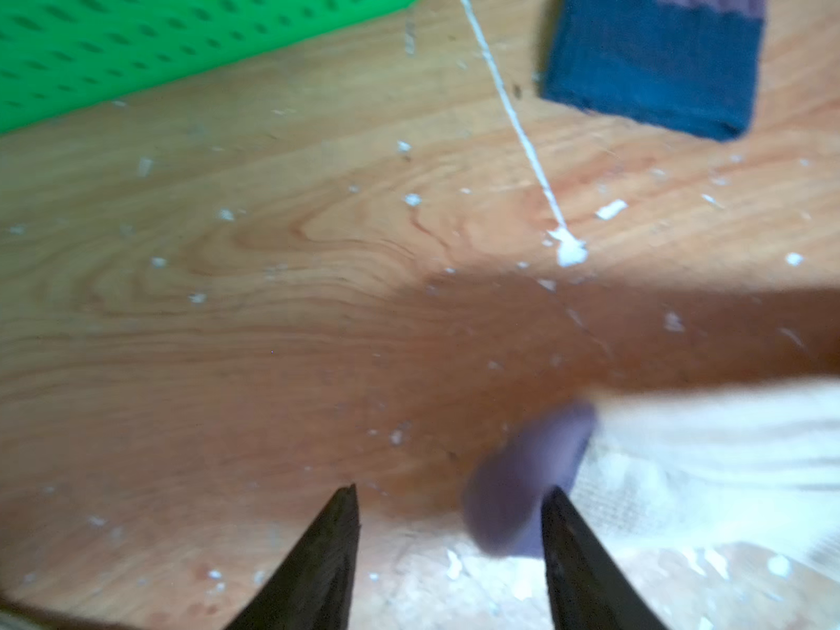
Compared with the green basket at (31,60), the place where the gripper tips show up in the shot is lower.
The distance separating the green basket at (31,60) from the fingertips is 151 millimeters.
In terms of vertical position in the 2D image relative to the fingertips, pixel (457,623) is further down.
